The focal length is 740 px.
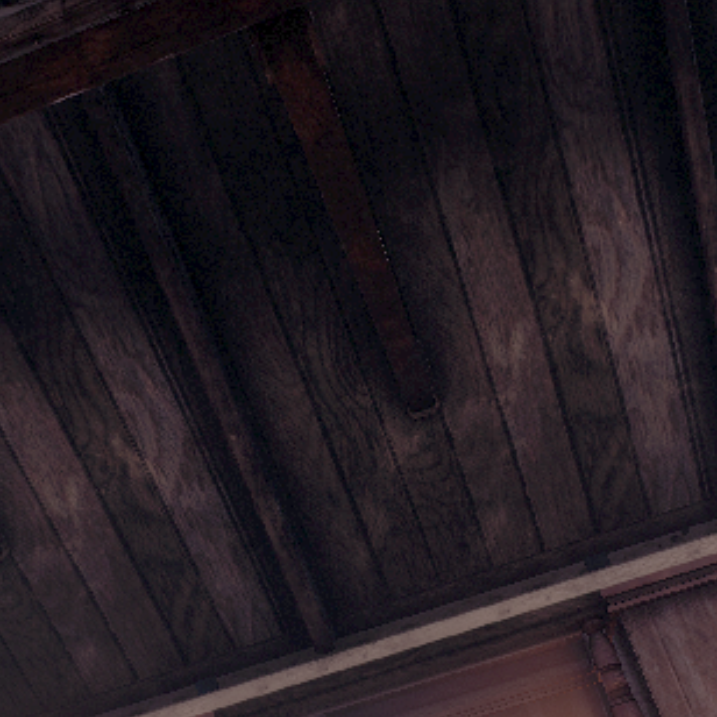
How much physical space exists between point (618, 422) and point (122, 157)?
4.39 m

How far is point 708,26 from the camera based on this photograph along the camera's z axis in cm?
568

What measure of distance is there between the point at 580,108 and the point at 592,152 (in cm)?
32

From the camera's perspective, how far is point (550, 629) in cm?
629

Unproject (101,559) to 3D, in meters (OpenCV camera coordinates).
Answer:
(-2.28, 1.83, 6.56)

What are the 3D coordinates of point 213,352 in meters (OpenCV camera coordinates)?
(-1.12, 0.00, 5.97)

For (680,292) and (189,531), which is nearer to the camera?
(680,292)

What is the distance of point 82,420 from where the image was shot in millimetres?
6319

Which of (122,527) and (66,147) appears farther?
(122,527)

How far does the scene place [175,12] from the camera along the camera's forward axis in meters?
3.22

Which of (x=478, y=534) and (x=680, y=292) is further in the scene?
(x=478, y=534)

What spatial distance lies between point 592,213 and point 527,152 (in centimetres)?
69

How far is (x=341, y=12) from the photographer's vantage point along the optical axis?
5720mm

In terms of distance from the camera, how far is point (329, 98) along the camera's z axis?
3768mm

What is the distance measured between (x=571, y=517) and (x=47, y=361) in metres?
4.62

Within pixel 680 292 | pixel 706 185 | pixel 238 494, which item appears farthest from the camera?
pixel 238 494

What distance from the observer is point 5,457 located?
639cm

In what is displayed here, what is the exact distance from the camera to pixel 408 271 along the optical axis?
6043mm

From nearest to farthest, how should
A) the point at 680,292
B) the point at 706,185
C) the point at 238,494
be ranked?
the point at 706,185 < the point at 680,292 < the point at 238,494

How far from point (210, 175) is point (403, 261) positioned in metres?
1.59

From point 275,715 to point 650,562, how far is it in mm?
3673

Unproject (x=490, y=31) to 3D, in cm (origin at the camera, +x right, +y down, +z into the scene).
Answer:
(96, -228, 572)

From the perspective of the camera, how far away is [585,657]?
949 cm
